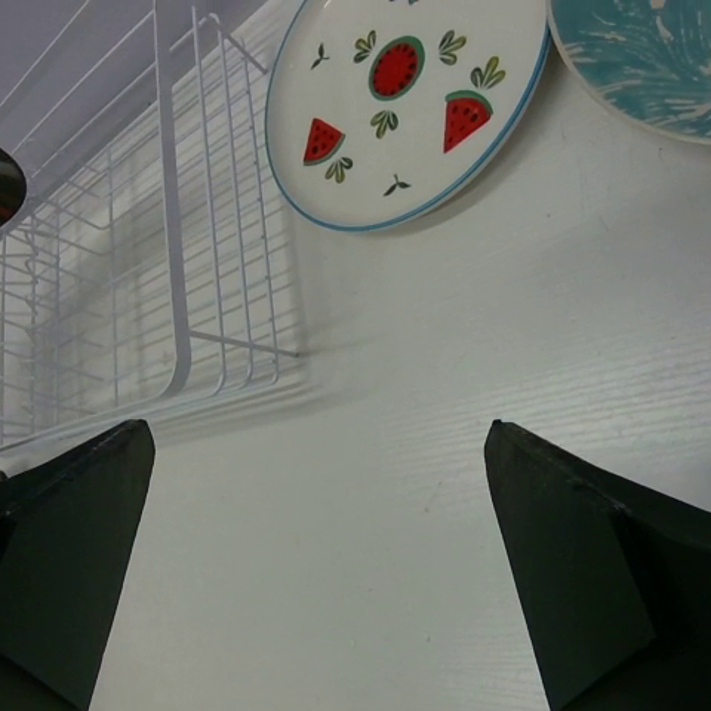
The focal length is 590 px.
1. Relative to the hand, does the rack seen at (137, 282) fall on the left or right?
Left.
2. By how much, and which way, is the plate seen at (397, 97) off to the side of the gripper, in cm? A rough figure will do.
Right by 5 centimetres.
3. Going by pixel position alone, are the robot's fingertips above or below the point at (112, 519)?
Above.
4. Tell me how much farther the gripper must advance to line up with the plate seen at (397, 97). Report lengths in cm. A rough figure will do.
28 centimetres.
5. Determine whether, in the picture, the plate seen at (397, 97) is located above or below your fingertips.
Above.
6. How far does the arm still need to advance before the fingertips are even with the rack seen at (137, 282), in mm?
321 millimetres.
